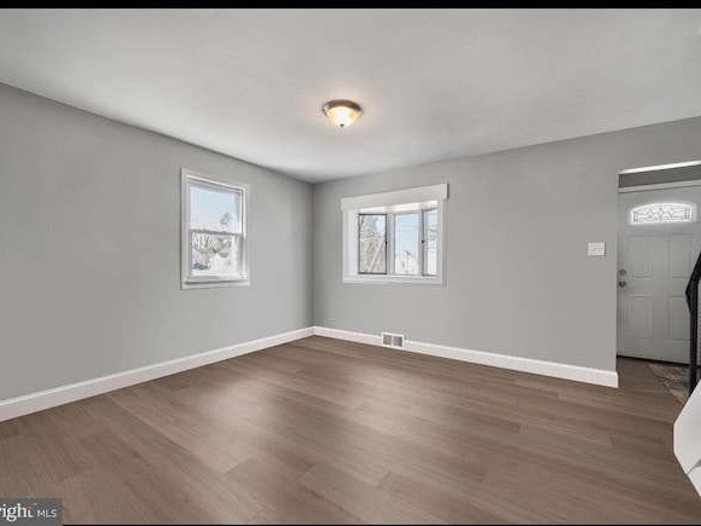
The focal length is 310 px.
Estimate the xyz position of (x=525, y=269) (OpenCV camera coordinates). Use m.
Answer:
(1.81, 0.06, 3.07)

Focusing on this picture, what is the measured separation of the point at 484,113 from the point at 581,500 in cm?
253

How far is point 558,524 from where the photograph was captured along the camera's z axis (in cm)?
119

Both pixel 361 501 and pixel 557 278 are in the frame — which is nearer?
pixel 361 501

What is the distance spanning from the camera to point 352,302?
4.35m

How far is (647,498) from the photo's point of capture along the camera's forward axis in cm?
132

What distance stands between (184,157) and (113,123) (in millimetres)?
602

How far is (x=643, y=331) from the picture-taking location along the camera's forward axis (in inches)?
134

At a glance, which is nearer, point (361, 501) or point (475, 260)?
point (361, 501)

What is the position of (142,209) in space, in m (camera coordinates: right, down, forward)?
(-1.92, -0.49, 2.92)

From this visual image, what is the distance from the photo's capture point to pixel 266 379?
9.54 feet

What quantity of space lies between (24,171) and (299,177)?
267 cm

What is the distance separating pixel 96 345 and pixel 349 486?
2.45 metres

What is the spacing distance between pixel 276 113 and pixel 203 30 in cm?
89

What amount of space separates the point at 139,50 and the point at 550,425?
3436 mm

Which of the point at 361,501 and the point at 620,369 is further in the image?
the point at 620,369

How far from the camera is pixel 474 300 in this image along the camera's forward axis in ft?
11.0

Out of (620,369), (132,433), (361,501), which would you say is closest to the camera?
(361,501)

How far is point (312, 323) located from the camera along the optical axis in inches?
187

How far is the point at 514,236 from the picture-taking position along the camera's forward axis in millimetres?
3125

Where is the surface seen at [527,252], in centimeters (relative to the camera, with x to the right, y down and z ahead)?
(183, -11, 305)

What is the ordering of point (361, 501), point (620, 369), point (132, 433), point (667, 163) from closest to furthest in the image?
point (361, 501), point (132, 433), point (667, 163), point (620, 369)

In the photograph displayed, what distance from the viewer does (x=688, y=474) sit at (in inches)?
57.3
